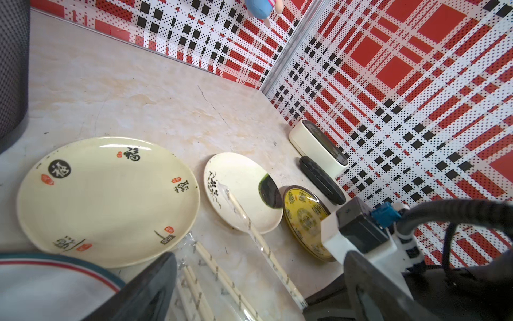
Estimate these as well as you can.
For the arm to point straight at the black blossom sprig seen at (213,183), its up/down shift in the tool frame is 72 mm down.
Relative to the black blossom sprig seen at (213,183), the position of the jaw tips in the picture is lower.
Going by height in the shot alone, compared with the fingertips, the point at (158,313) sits lower.
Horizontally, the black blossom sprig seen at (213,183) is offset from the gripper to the left.
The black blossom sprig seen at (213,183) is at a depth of 282 mm.
